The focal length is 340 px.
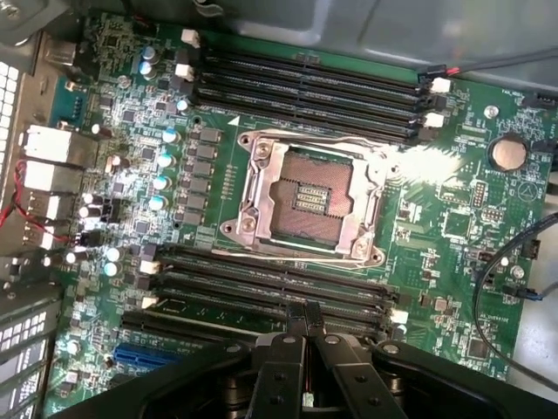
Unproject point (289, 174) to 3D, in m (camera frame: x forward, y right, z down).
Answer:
(0.209, 0.006, -0.024)

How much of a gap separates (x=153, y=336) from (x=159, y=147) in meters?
0.118

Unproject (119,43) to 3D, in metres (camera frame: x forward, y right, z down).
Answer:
(0.213, -0.100, -0.106)

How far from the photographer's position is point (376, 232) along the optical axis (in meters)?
0.209

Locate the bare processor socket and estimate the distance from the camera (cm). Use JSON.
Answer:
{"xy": [305, 196], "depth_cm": 21.0}

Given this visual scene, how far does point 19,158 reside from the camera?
183 millimetres

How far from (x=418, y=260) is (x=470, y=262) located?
3.2 centimetres

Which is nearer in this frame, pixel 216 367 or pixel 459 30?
pixel 216 367

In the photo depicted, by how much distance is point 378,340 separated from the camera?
0.673 feet

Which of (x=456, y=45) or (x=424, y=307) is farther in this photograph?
(x=424, y=307)

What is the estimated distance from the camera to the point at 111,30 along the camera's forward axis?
8.40 inches

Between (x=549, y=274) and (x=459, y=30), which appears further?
(x=549, y=274)

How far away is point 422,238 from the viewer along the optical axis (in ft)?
0.689

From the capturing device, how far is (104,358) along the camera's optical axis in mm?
215

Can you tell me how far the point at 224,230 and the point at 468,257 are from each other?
15.1 cm

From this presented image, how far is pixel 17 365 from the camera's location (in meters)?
0.189

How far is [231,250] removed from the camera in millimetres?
211

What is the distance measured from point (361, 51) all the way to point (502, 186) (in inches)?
4.69
